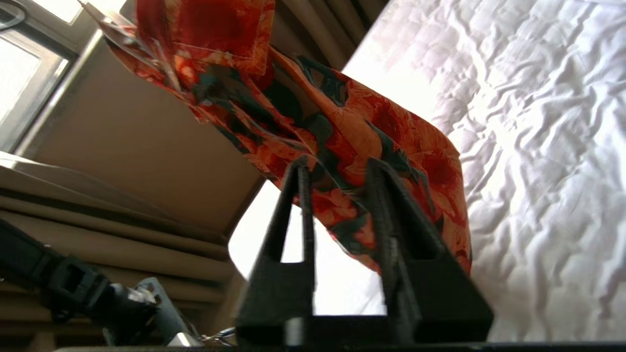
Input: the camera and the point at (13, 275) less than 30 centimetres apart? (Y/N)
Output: N
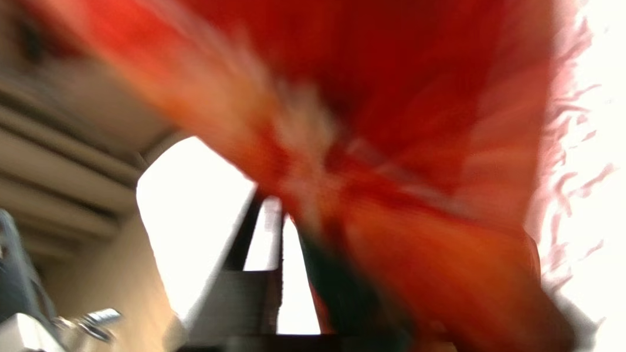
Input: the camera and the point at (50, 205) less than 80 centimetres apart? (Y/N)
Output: N
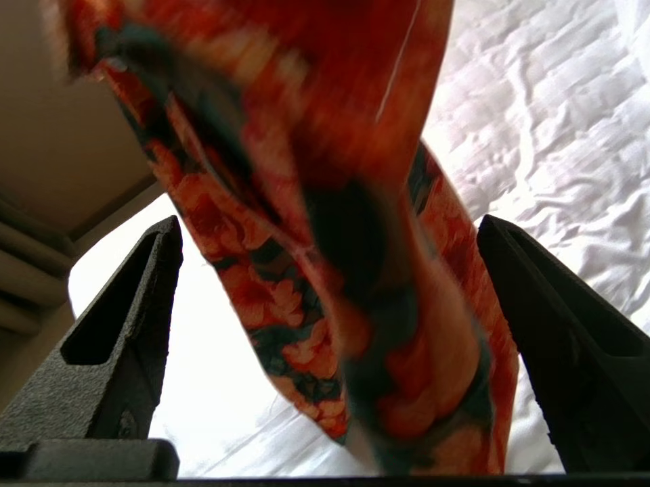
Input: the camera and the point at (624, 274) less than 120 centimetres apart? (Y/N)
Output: Y
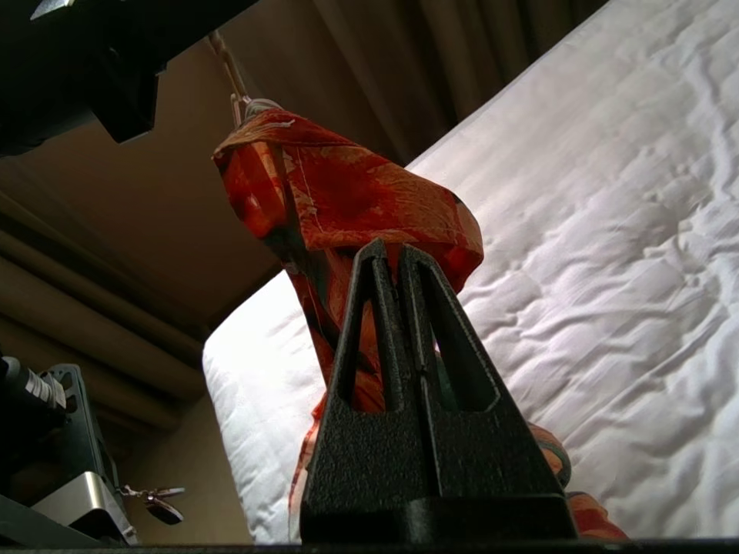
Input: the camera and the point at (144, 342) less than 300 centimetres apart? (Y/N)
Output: Y
